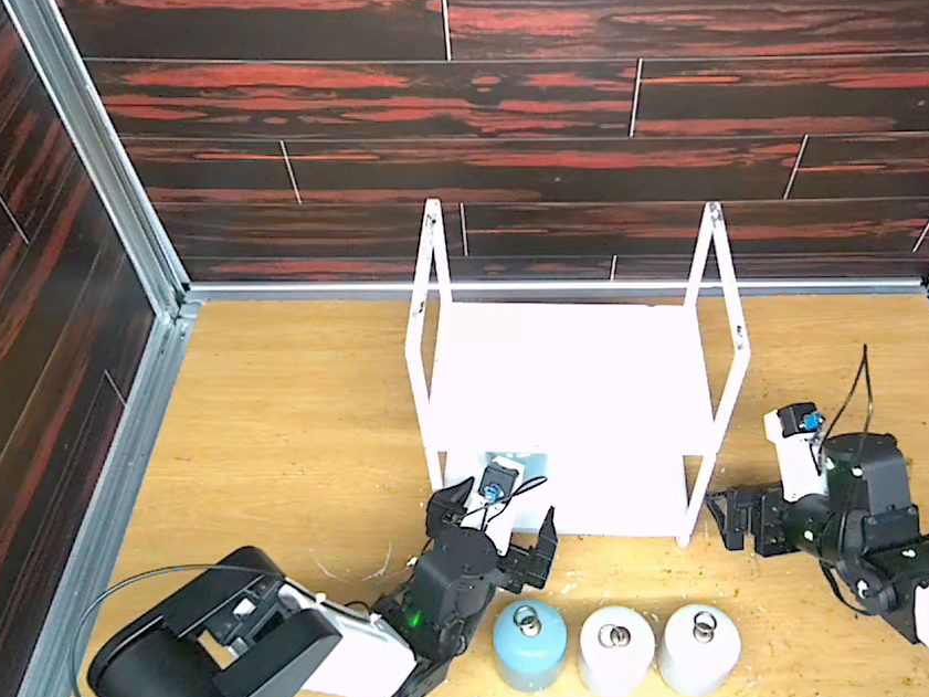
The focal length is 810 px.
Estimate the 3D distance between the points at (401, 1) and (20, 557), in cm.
75.1
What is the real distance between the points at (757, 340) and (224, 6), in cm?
80.5
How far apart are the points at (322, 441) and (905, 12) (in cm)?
87.8
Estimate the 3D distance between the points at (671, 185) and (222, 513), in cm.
71.9
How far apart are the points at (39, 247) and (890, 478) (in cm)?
93.3
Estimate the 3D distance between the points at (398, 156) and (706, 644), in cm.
70.6
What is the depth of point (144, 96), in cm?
100.4
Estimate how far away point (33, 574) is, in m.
0.930
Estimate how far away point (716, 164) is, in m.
1.082
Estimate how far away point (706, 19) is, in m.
0.919
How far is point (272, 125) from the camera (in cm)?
102.6
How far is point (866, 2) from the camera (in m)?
0.910
